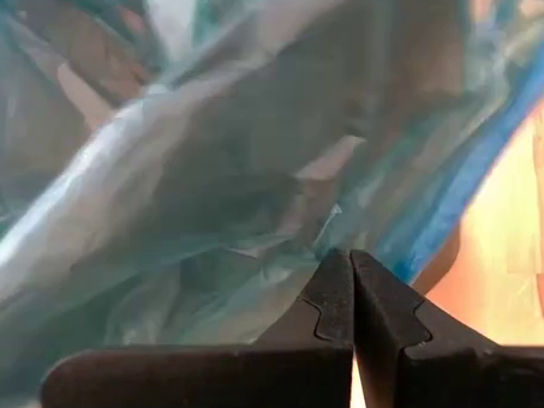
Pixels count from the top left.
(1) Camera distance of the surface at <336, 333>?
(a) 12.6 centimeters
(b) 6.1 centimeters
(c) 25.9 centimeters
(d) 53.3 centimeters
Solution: (b) 6.1 centimeters
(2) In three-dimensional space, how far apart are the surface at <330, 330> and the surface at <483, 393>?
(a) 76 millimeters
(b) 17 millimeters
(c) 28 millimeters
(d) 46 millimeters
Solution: (c) 28 millimeters
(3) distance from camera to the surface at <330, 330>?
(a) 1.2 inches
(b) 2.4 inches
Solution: (b) 2.4 inches
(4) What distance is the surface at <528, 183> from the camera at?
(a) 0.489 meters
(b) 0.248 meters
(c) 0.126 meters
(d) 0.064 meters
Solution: (b) 0.248 meters
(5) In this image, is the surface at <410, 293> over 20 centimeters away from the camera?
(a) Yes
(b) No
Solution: (b) No
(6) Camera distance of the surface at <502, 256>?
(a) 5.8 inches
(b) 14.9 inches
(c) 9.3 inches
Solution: (c) 9.3 inches
